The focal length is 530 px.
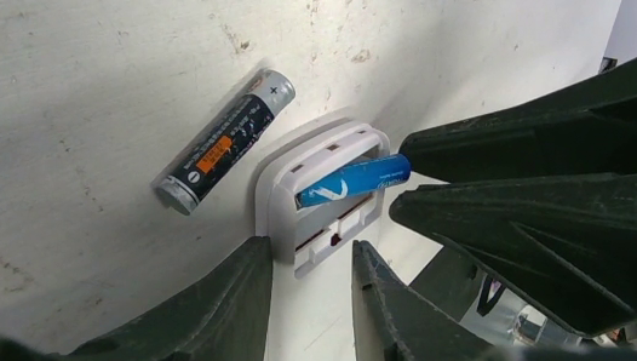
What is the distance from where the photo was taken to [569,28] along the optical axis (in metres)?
0.41

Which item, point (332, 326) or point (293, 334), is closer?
point (293, 334)

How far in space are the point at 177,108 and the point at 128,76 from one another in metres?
0.01

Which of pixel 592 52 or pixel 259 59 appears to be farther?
pixel 592 52

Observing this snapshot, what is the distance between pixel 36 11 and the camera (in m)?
0.09

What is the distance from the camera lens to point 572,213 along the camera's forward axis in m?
0.14

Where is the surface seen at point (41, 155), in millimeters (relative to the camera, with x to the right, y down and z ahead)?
(-51, -5, 97)

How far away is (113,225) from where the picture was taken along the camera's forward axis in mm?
116

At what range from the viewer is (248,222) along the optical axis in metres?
0.16

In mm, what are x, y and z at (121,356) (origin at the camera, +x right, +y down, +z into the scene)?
(-25, 22, 66)

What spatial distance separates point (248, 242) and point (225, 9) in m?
0.06

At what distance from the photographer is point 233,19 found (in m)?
0.12

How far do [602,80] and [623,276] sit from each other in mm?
61

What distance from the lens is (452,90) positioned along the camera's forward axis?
0.824ft

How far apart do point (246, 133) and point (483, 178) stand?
0.322ft

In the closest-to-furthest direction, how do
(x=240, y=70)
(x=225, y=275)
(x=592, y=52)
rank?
(x=225, y=275), (x=240, y=70), (x=592, y=52)

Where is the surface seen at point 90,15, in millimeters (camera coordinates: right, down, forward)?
(-41, -30, 95)

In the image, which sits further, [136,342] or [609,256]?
[609,256]

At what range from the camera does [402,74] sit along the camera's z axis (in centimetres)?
20.3

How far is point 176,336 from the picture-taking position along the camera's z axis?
7.8 cm

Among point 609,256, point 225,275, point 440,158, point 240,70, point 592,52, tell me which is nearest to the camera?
point 225,275

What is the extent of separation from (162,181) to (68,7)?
4.2 cm

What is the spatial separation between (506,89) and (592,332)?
7.50 inches
